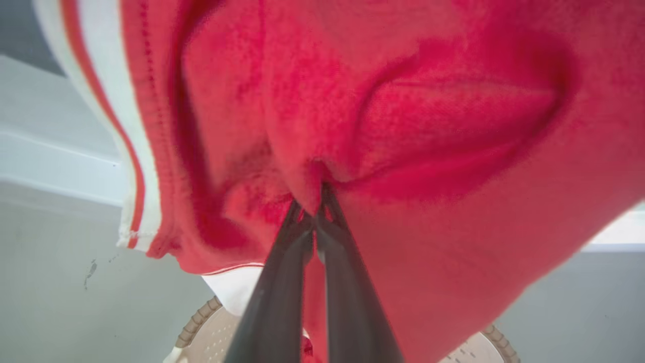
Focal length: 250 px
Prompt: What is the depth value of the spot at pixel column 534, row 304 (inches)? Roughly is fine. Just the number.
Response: 14

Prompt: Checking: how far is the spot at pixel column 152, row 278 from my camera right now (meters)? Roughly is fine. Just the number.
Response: 0.35

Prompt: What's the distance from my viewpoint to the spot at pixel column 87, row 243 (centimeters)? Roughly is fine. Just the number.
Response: 36

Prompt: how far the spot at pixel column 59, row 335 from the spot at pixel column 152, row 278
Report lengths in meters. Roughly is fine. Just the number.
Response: 0.15

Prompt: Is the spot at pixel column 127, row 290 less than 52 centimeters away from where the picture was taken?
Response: Yes.

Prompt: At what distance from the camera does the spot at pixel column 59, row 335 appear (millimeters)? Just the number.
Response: 313

